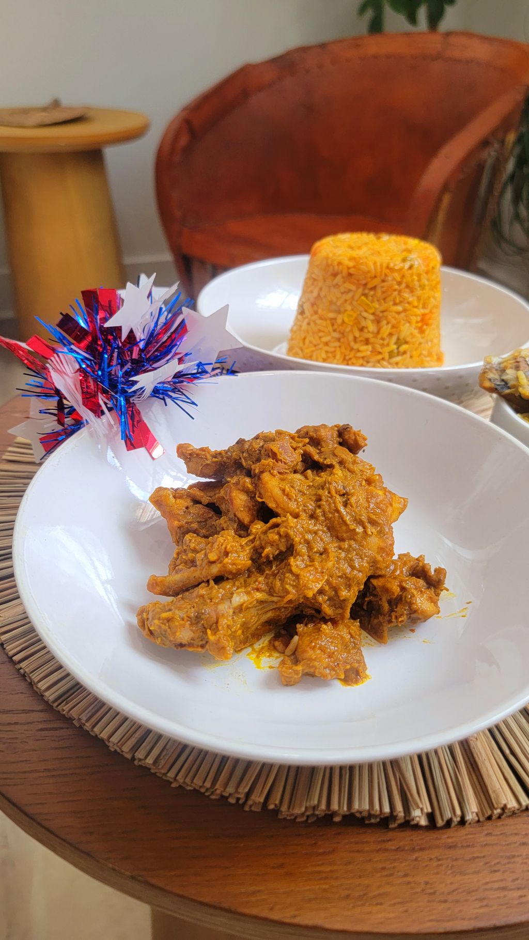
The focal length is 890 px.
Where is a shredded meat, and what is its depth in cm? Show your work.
Position in the image: (285, 552)
Edges: (175, 549), (442, 571)
Size in the image = sqrt((442 - 175)**2 + (571 - 549)**2) = 268 px
Physical size ~ 13.2 cm
Distance from the camera = focal length * physical size / size in the image = 890 * 13.2 / 268 = 43.8 cm
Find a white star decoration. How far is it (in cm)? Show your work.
Position in the image: (133, 308)
Edges: (121, 335), (153, 275)
Size in the image = sqrt((153 - 121)**2 + (335 - 275)**2) = 68 px
Physical size ~ 3.9 cm
Distance from the camera = focal length * physical size / size in the image = 890 * 3.9 / 68 = 51.0 cm
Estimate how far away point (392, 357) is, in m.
0.706
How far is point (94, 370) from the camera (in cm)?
51.4
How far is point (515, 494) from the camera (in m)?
0.482
